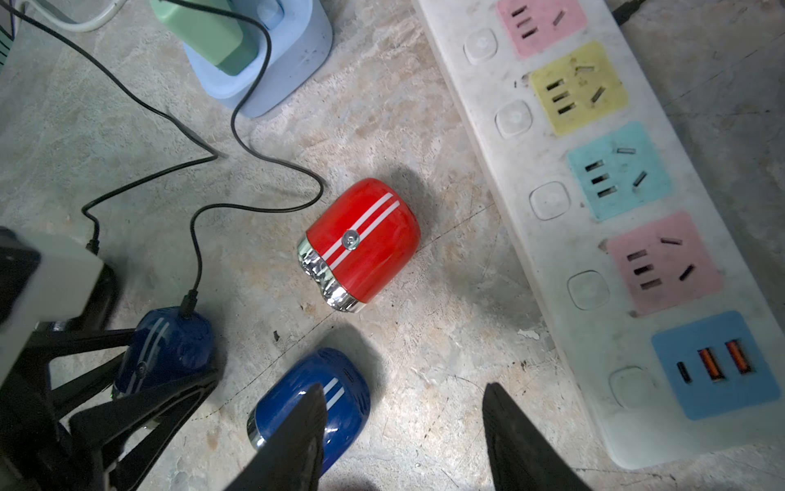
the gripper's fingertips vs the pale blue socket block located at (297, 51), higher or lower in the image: lower
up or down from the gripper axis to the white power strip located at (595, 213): up
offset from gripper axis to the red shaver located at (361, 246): left 0.022 m and up 0.018 m
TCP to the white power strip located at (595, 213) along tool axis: 0.060 m
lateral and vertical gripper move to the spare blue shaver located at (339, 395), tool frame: left 0.034 m and down 0.055 m
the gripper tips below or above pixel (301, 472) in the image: above
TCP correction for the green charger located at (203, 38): left 0.110 m and up 0.114 m
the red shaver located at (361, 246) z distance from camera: 0.153 m
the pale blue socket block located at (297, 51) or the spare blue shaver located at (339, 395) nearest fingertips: the spare blue shaver
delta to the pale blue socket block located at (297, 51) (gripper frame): left 0.067 m, up 0.111 m and forward 0.148 m
